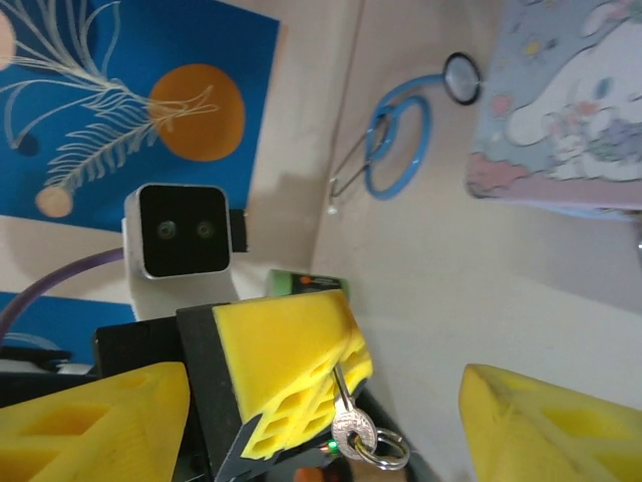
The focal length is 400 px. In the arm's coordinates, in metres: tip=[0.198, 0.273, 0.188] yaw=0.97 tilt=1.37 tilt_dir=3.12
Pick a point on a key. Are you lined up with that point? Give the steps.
Key: pixel (351, 421)
Where the gripper would land if lowered vertically: right of the image
Gap right in the image ≈ -0.022 m
Gap up in the image ≈ -0.007 m
Image right, in the arm's axes = (cos(yaw), sin(yaw)) = (cos(0.97), sin(0.97)) = (0.565, 0.825)
Image up, in the arm's axes = (-sin(yaw), cos(yaw)) = (-0.825, 0.565)
Move = gap right × image right + gap up × image up = -0.022 × (0.565, 0.825) + (-0.007) × (-0.825, 0.565) = (-0.007, -0.022) m
Goal = tip + move = (0.198, 0.273) + (-0.007, -0.022) = (0.191, 0.251) m
Distance to move = √((-0.007)² + (-0.022)²) = 0.023 m
Lined up (within 0.02 m)? 0.023 ≥ 0.02, so no
